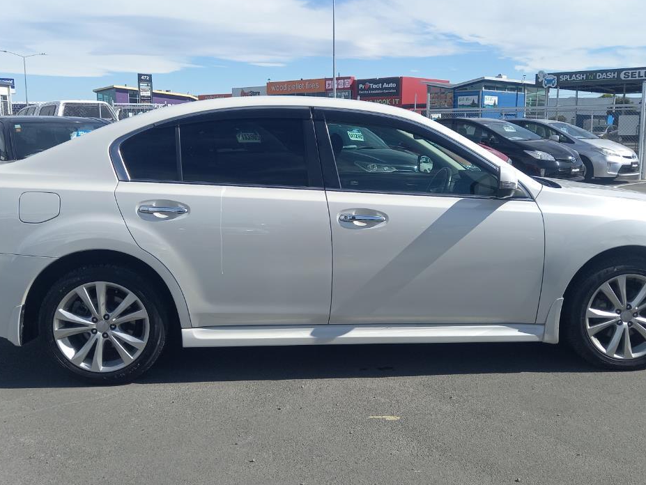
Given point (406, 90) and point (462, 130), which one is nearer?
point (462, 130)

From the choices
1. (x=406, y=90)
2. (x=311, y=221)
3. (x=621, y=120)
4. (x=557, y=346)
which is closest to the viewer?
(x=311, y=221)

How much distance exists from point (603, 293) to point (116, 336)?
2889 mm

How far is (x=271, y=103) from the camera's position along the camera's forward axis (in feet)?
13.6

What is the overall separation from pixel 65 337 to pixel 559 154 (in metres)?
12.5

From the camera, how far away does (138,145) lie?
159 inches

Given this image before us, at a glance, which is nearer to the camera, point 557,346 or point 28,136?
point 557,346

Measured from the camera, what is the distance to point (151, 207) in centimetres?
388

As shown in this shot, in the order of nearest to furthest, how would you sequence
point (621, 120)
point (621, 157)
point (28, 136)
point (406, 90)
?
point (28, 136) < point (621, 157) < point (621, 120) < point (406, 90)

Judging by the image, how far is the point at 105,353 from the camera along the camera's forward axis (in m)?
4.06

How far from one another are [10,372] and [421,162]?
286 cm

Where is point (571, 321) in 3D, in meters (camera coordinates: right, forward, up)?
(1.50, 4.08, -0.48)

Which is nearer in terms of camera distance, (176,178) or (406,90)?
(176,178)

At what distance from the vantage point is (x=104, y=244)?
12.6 feet

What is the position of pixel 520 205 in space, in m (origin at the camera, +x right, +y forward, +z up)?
(1.17, 3.98, 0.22)

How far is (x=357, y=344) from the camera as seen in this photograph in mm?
4384

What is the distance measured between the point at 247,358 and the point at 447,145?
1.90 m

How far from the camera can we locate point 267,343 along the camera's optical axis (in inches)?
156

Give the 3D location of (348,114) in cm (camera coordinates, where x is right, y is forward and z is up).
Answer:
(16, 413, 78)

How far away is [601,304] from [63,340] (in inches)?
126

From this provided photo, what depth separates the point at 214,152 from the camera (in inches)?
159

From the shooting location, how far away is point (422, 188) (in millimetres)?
4045

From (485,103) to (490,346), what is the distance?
4078cm
